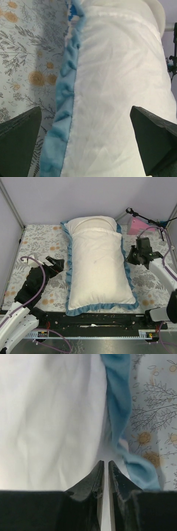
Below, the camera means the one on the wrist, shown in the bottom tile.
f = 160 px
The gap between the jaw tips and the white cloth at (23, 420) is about 180 millimetres.
